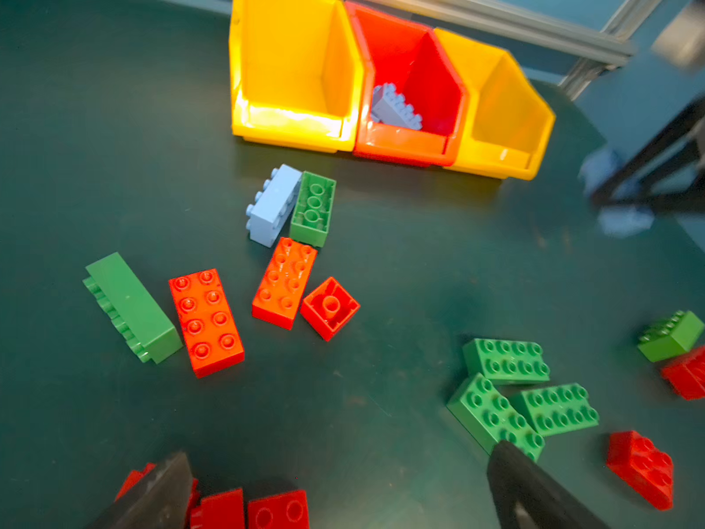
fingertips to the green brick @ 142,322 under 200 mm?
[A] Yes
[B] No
[A] Yes
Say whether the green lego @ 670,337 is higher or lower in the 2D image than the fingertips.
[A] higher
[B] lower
[A] higher
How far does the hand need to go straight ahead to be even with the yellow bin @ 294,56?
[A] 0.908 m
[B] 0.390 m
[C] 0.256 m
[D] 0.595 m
[B] 0.390 m
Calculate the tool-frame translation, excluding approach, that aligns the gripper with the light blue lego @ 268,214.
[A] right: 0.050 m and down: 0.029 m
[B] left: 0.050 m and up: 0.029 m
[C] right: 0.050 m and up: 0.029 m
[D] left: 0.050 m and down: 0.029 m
[B] left: 0.050 m and up: 0.029 m
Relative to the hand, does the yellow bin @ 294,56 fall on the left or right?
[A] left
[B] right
[A] left
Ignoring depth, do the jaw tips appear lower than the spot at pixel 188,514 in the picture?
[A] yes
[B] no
[B] no
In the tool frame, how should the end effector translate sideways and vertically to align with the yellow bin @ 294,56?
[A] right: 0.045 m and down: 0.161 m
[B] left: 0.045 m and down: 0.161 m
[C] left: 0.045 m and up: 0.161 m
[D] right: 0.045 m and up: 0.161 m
[C] left: 0.045 m and up: 0.161 m
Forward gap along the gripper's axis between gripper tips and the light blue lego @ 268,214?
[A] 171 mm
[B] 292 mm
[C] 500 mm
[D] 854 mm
[A] 171 mm
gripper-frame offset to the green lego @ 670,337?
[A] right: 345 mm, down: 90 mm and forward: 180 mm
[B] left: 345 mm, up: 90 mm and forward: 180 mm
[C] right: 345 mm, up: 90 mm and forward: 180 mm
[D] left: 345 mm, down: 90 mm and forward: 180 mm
[A] right: 345 mm, down: 90 mm and forward: 180 mm
